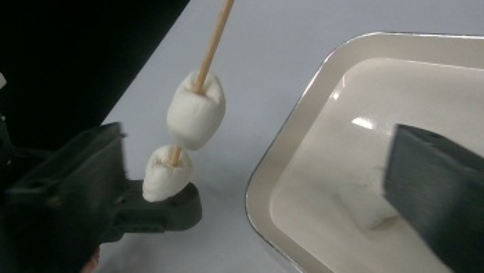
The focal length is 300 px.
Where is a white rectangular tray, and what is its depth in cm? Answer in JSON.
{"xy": [430, 82], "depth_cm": 17.6}
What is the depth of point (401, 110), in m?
0.179
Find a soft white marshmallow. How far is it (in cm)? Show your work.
Location: (166, 180)
Edges: (145, 170), (190, 179)
Size in pixels = √((190 - 145)² + (179 - 170)²) = 46 px
True size ≈ 2.1 cm
Distance from the camera = focal length · true size / size in pixels = 300 · 2.1 / 46 = 13.7 cm
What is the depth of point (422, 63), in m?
0.184
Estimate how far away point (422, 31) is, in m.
0.198
